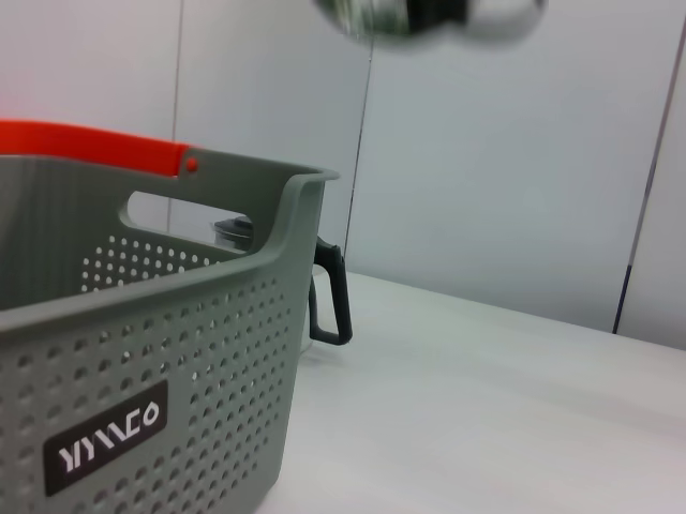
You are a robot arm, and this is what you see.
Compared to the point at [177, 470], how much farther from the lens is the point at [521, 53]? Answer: by 58.8 cm
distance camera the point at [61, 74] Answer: Roughly 49.9 cm from the viewpoint.
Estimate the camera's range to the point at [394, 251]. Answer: Roughly 96.9 cm.
